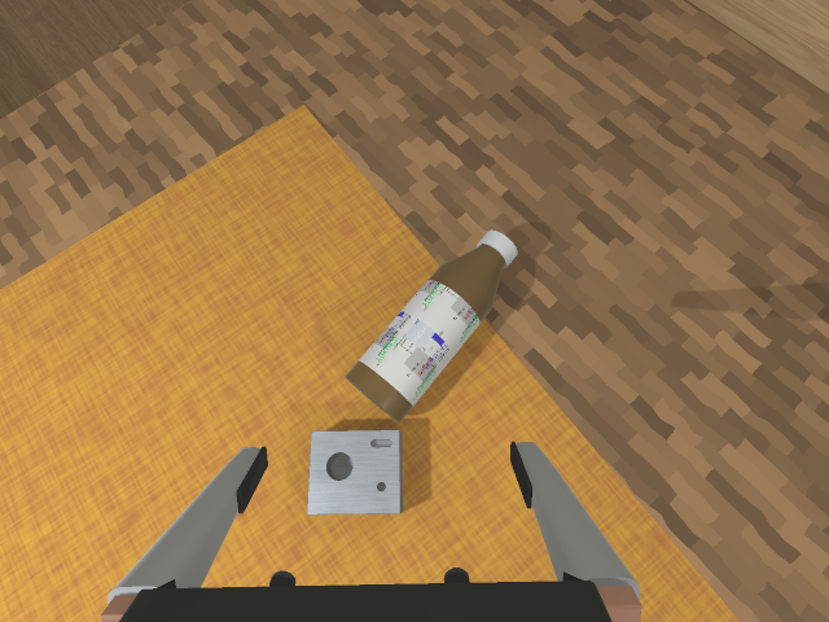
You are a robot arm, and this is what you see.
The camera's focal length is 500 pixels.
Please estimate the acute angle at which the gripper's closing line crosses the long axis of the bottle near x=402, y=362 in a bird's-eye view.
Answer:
50 deg
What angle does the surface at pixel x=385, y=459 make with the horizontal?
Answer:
0 deg
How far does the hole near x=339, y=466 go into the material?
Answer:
17 millimeters
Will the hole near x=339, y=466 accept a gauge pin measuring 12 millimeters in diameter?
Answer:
yes
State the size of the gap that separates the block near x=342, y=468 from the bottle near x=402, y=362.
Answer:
5 millimeters
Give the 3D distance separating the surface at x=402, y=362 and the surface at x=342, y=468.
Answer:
94 millimeters
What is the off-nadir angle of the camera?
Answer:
19 deg
